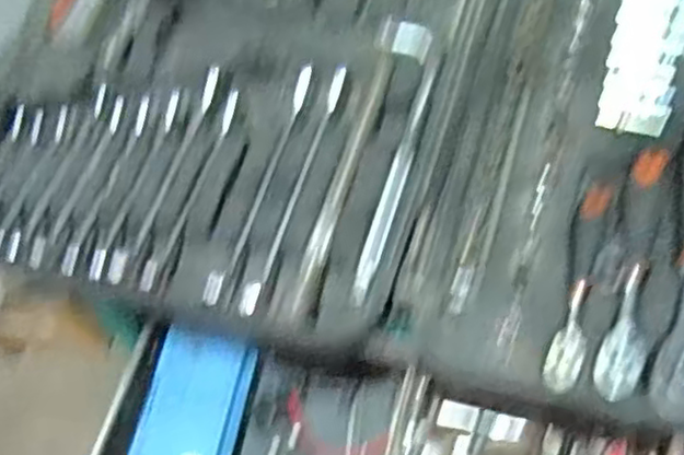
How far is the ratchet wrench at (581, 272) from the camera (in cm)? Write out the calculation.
Opposite edges: (602, 178), (558, 394)
True size across the view ≈ 15.3 cm
Size in the image = sqrt((602 - 558)^2 + (394 - 178)^2) = 220 px
Focal length ≈ 780 px
Distance from the camera = focal length * true size / size in the image = 780 * 15.3 / 220 = 54.2 cm
